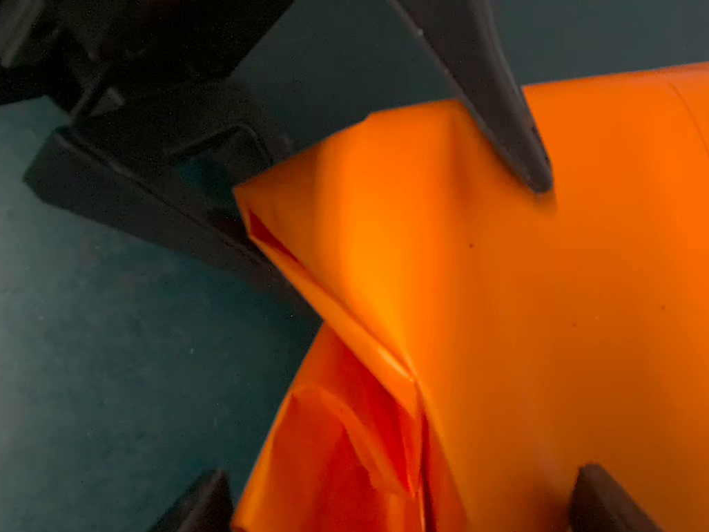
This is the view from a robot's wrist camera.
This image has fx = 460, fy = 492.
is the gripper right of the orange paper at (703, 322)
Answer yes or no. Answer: No.
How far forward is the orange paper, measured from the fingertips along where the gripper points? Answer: Around 4.3 centimeters.
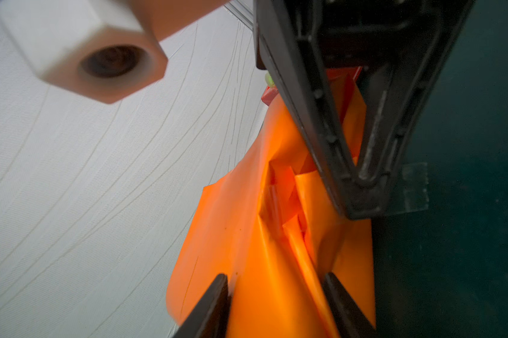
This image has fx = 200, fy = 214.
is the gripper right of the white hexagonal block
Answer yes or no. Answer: Yes.
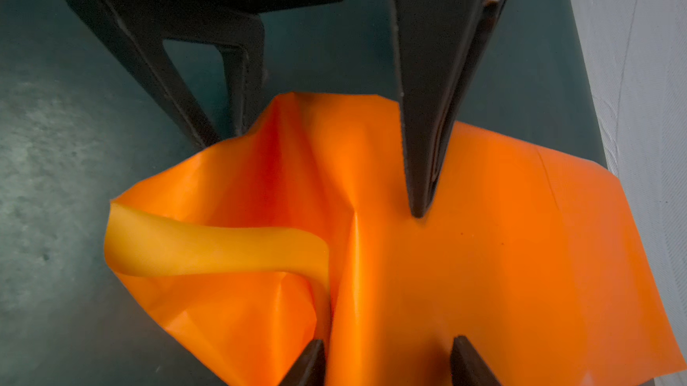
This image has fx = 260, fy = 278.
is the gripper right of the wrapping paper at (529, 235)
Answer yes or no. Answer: No.
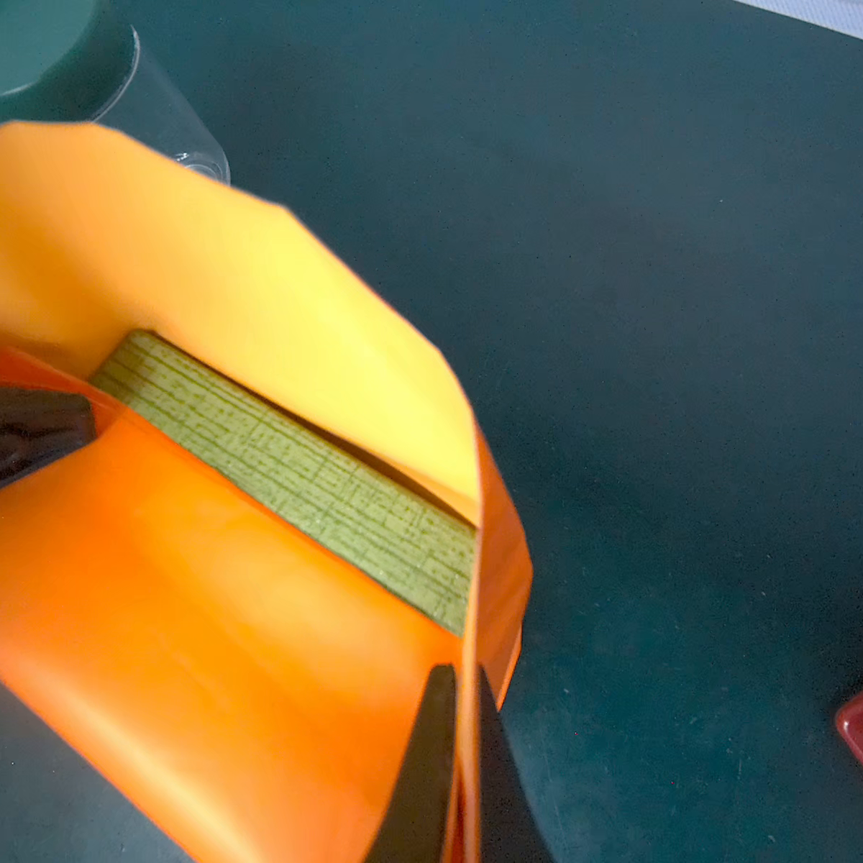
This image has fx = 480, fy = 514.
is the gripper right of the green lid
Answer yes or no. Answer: Yes.
